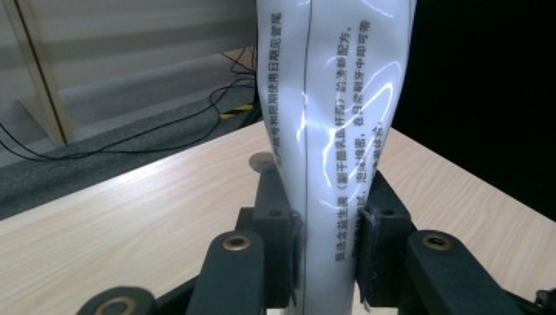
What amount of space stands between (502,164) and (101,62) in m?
1.406

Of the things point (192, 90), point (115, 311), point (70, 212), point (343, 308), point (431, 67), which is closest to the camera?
point (115, 311)

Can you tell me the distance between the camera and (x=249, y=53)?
6.833 feet

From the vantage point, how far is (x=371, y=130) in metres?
0.079

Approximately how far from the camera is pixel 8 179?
4.021ft

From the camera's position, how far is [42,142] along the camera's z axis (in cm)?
137.9

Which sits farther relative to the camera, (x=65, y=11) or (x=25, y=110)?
(x=25, y=110)

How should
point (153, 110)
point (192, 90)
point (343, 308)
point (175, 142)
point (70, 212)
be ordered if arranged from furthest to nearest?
point (192, 90) → point (153, 110) → point (175, 142) → point (70, 212) → point (343, 308)

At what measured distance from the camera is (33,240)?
329mm

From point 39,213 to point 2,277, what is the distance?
7.4 cm

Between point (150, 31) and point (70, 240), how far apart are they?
4.194ft

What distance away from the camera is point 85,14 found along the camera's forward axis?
1207 millimetres

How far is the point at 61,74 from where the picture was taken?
1246 mm

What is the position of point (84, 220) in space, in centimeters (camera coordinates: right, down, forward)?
(-20.4, 6.6, 35.4)

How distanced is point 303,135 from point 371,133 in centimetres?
1.6

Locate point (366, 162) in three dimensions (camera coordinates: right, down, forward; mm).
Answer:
(21, 1, 80)

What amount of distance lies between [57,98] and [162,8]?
0.540 m

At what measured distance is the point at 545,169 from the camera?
0.758 metres

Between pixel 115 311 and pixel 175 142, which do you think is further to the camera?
pixel 175 142

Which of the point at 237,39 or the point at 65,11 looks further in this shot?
the point at 237,39

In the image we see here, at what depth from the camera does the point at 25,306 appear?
280mm

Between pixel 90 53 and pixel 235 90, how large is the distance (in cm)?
86.5

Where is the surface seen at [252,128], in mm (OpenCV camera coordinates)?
(-39, -44, 529)
